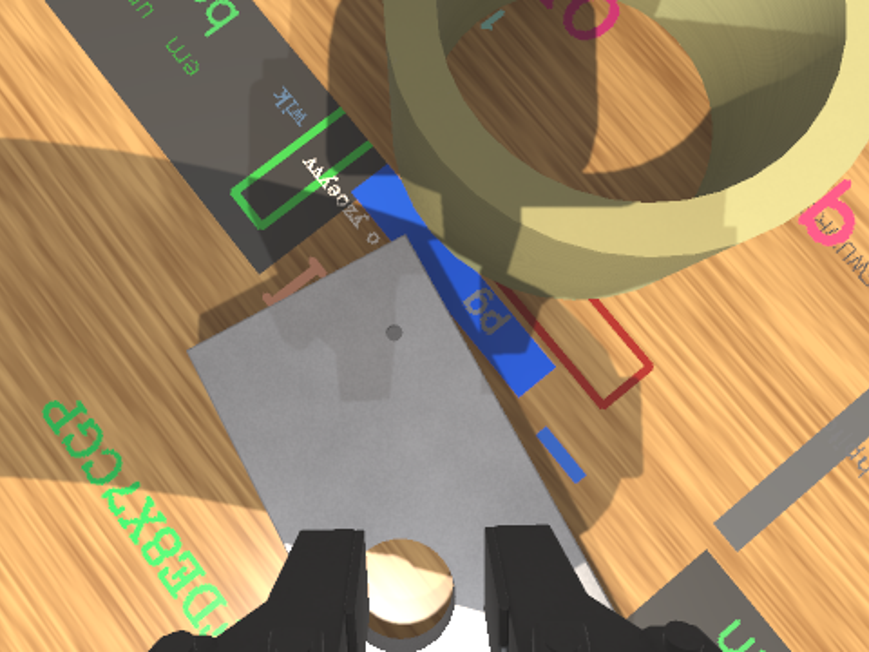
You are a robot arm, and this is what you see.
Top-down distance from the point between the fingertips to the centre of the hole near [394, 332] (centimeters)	4.6 cm
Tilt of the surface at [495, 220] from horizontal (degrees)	89°
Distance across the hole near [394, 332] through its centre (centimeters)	0.4 cm
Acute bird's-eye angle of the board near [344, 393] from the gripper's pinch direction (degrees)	63°
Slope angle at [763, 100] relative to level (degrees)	90°
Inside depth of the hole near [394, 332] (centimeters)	0.4 cm
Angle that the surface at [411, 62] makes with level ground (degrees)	0°
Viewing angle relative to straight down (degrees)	7°
